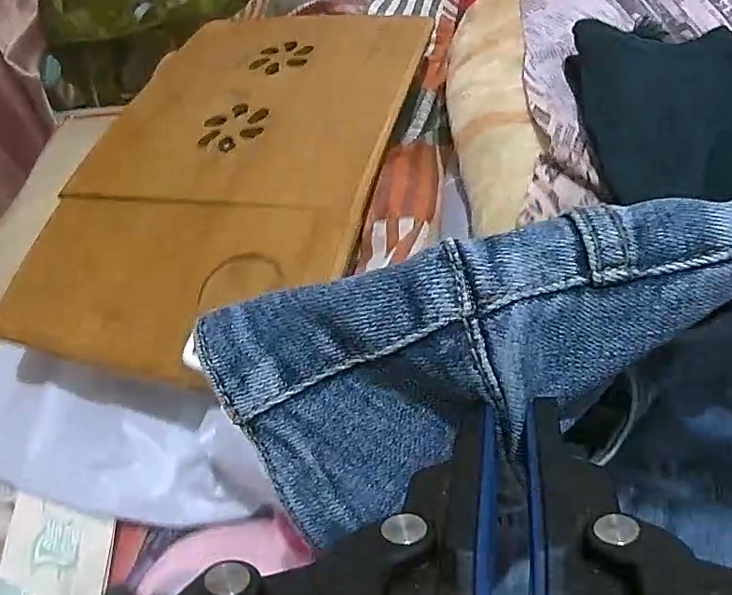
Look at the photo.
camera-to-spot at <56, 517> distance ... 42.8 centimetres
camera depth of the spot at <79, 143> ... 89.6 centimetres
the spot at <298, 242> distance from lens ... 44.3 centimetres
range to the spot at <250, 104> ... 57.3 centimetres
